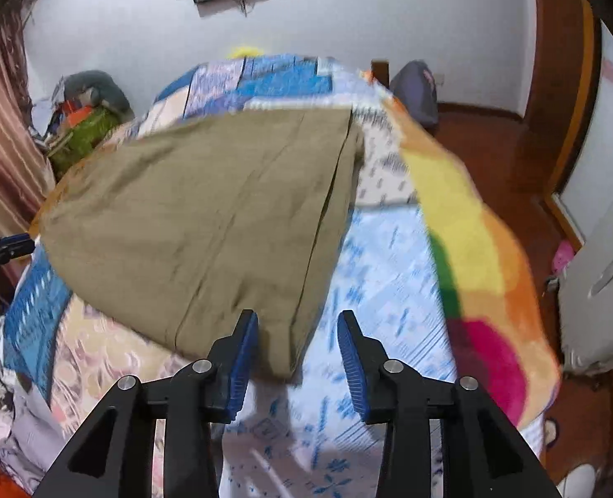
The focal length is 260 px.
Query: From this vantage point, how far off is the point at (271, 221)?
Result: Approx. 7.4 in.
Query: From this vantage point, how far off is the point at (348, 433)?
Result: Approx. 4.0 in.
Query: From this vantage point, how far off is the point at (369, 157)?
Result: Approx. 11.0 in.
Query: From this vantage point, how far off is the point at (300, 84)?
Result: Approx. 18.9 in.
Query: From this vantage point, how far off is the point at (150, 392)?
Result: Approx. 2.4 in.
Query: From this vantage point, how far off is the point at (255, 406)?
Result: Approx. 4.5 in.
